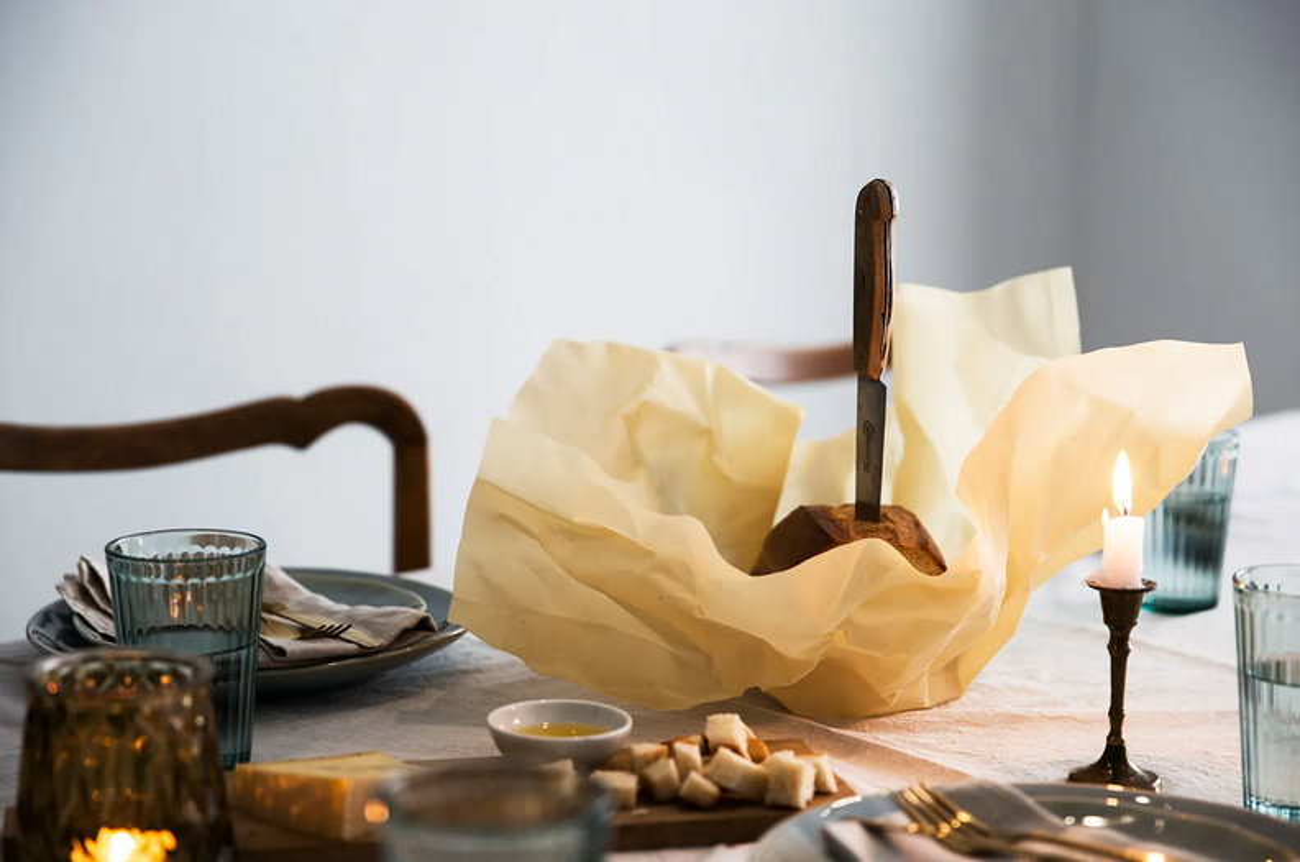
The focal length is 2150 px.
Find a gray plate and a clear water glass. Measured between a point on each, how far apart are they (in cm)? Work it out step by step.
Gray plate: at (302, 677), depth ~ 122.6 cm
Clear water glass: at (1269, 687), depth ~ 107.6 cm
Difference in the image plane ~ 50.8 cm
Depth difference = 122.6 - 107.6 = 15.0 cm
Total distance = sqrt(difference in the image plane**2 + depth difference**2) = sqrt(50.8**2 + 15.0**2) = 53.0 cm
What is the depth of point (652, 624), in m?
1.253
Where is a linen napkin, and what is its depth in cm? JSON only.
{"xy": [273, 590], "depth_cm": 136.8}
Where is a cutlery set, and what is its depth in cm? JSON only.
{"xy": [987, 838], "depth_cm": 96.2}
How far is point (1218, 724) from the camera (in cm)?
125.4
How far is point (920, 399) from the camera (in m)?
1.404
